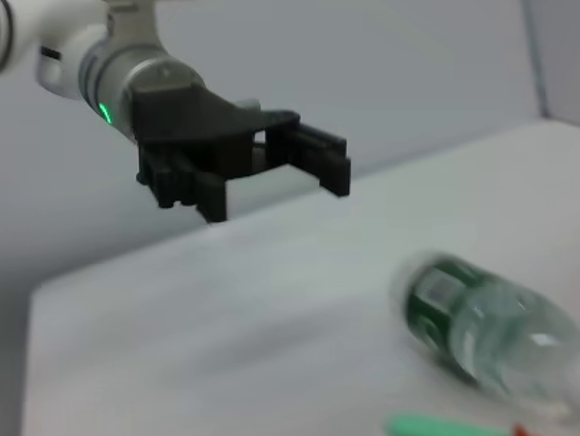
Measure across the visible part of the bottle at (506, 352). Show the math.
Real size ~ 6.0 cm
Edges: (488, 390), (536, 294)
Apparent size = sqrt((536 - 488)**2 + (390 - 294)**2) = 107 px
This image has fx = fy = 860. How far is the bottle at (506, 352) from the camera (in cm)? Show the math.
Distance = focal length * real size / apparent size = 860 * 6.0 / 107 = 48.2 cm
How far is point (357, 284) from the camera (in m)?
0.697
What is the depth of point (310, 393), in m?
0.553
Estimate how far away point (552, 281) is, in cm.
61.8
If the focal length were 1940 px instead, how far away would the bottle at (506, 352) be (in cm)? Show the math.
Distance = focal length * real size / apparent size = 1940 * 6.0 / 107 = 108.8 cm
